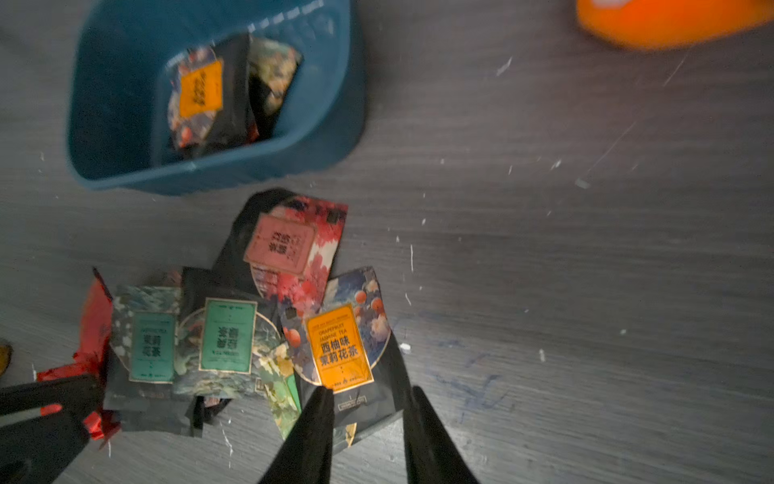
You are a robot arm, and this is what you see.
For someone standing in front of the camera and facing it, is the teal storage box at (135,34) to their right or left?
right
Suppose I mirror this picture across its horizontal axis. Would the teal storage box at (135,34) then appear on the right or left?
left
